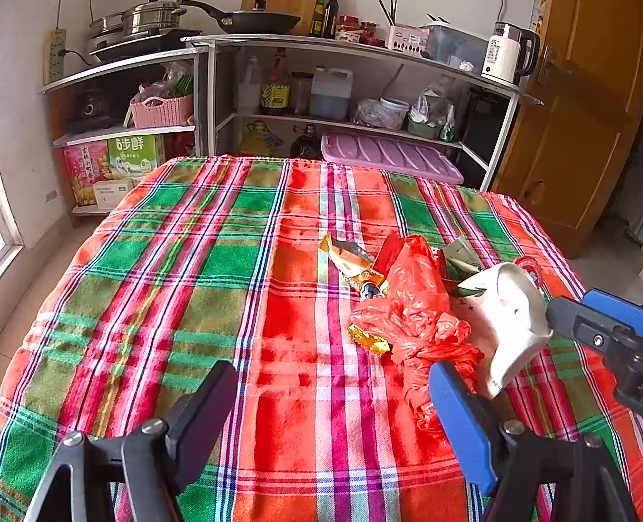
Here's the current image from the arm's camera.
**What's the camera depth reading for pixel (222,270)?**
236 millimeters

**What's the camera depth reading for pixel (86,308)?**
181 millimeters

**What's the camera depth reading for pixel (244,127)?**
1201 millimeters

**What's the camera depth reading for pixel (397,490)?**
121 millimeters

